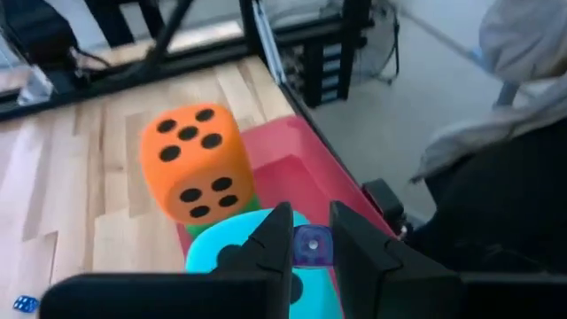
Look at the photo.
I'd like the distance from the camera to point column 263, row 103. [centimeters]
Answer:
49.9 centimeters
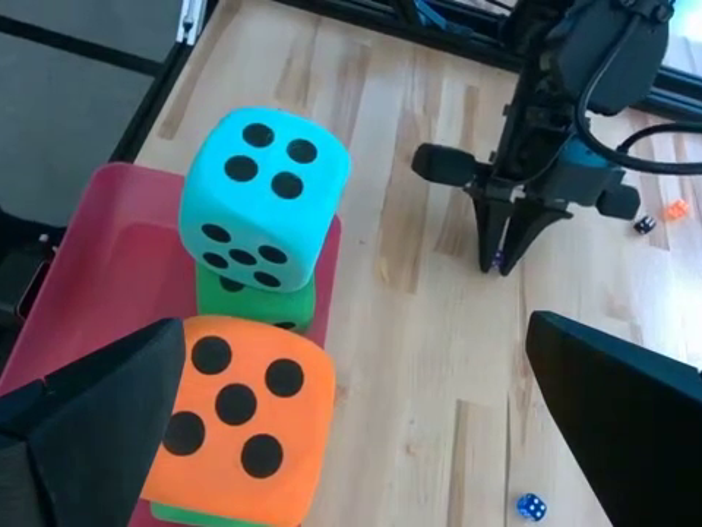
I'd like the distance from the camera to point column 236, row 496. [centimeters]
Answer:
18.2 centimeters
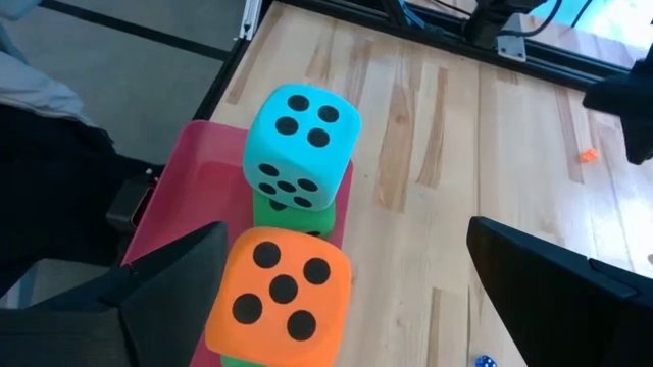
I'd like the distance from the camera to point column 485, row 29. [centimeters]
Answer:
52.9 centimeters
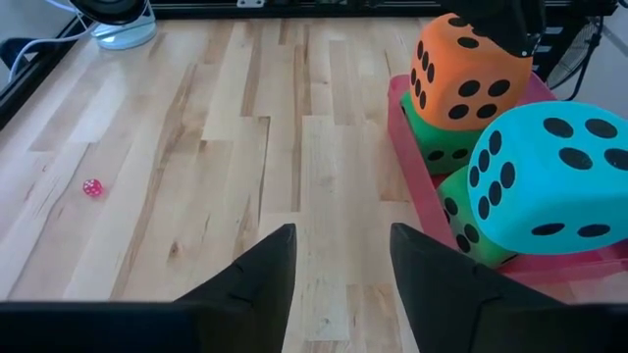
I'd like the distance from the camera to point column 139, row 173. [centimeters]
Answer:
37.9 centimeters
